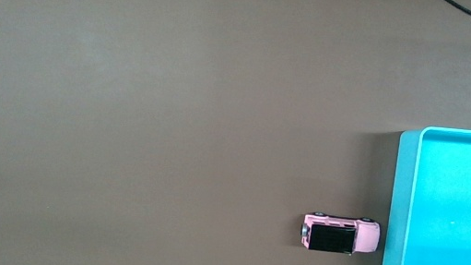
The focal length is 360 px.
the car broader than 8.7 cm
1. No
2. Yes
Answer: 1
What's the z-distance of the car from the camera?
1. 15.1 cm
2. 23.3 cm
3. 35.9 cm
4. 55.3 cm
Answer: 4
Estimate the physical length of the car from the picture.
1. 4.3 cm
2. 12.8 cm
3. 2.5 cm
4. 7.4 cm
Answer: 2
